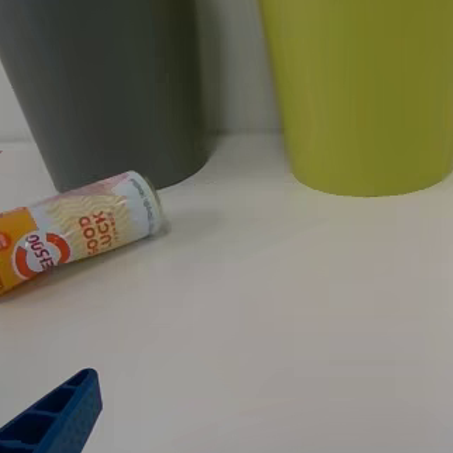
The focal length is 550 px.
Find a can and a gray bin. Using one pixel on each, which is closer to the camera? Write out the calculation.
Can: at (68, 234), depth ~ 37.7 cm
Gray bin: at (104, 49), depth ~ 44.1 cm
Comparison: 37.7 < 44.1
Closer: can
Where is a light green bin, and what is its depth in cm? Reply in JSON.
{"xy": [370, 35], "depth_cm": 40.0}
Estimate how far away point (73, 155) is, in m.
0.488
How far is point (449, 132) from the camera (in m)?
0.469
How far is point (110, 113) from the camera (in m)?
0.468
